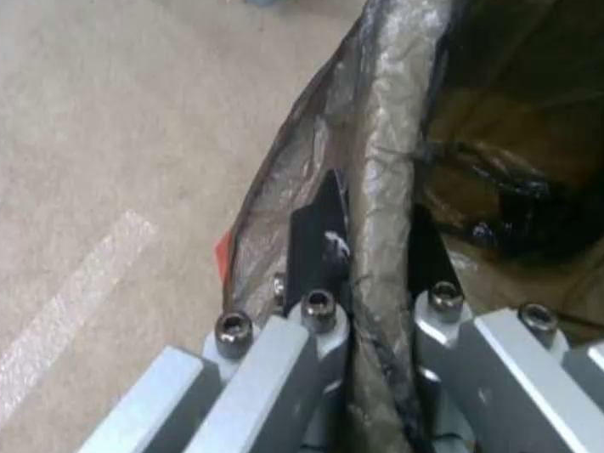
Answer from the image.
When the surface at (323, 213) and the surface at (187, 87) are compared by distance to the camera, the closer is the surface at (323, 213).
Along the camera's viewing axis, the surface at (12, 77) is 56.4 centimeters out.
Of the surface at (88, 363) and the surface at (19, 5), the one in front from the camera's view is the surface at (88, 363).
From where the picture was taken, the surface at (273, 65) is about 64.6 centimeters away.
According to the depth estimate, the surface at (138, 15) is 64.5 centimeters from the camera.
